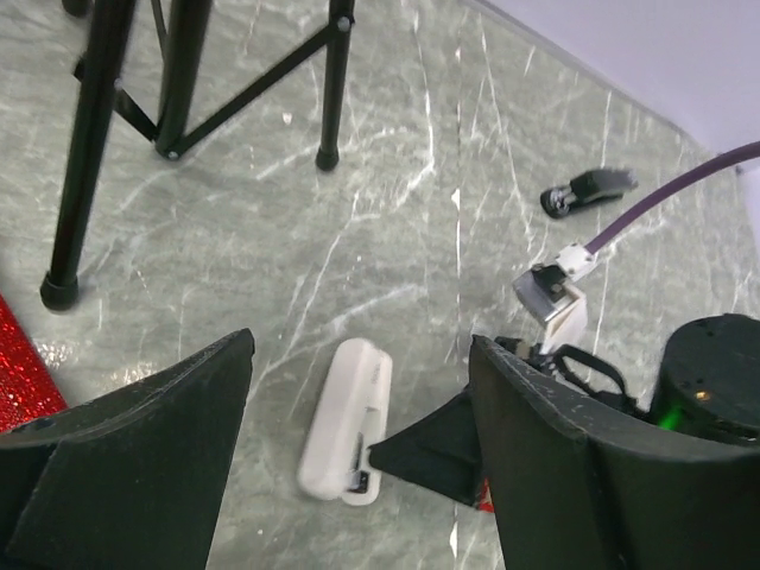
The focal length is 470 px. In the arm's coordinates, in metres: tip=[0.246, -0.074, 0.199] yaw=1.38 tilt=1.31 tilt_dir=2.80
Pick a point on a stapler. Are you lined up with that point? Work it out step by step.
Stapler: at (349, 422)
Going straight down, the gripper lands at: (230, 410)
Gap right in the image ≈ 0.071 m
Gap up in the image ≈ -0.006 m
Image right, in the arm's axes = (cos(yaw), sin(yaw)) = (cos(1.38), sin(1.38)) = (0.190, 0.982)
Image up, in the arm's axes = (-sin(yaw), cos(yaw)) = (-0.982, 0.190)
Move = gap right * image right + gap up * image up = 0.071 * (0.190, 0.982) + (-0.006) * (-0.982, 0.190) = (0.019, 0.069) m
New position = tip + move = (0.246, -0.074) + (0.019, 0.069) = (0.265, -0.005) m
Distance to move = sqrt(0.019^2 + 0.069^2) = 0.072 m
Lined up (within 0.02 m)? 0.072 >= 0.02, so no
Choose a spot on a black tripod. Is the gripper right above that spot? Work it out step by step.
Black tripod: at (99, 68)
Going straight down, the gripper lands at: (230, 410)
Gap right in the image ≈ -0.095 m
Gap up in the image ≈ 0.098 m
Image right, in the arm's axes = (cos(yaw), sin(yaw)) = (cos(1.38), sin(1.38)) = (0.190, 0.982)
Image up, in the arm's axes = (-sin(yaw), cos(yaw)) = (-0.982, 0.190)
Move = gap right * image right + gap up * image up = -0.095 * (0.190, 0.982) + 0.098 * (-0.982, 0.190) = (-0.114, -0.075) m
New position = tip + move = (0.246, -0.074) + (-0.114, -0.075) = (0.132, -0.149) m
Distance to move = sqrt((-0.114)^2 + (-0.075)^2) = 0.136 m
Lined up (within 0.02 m)? 0.136 >= 0.02, so no
